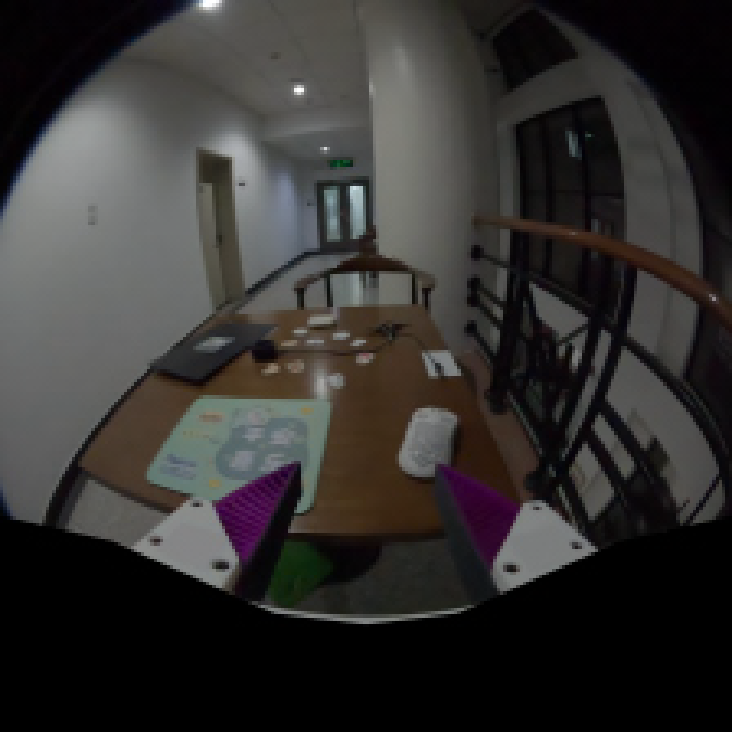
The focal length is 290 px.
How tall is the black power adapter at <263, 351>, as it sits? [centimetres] 2.7 cm
